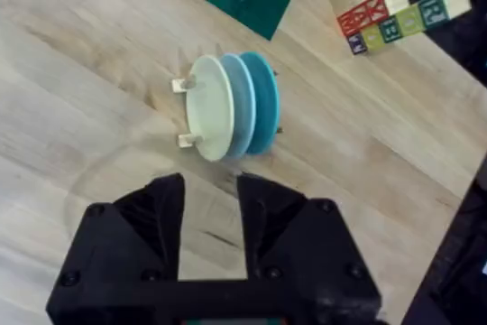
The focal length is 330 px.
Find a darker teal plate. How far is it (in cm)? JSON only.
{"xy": [260, 97], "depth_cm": 32.2}
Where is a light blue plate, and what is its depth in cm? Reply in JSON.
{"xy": [238, 103], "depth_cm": 32.5}
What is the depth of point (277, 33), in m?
0.442
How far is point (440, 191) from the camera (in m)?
0.531
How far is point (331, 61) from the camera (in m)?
0.466
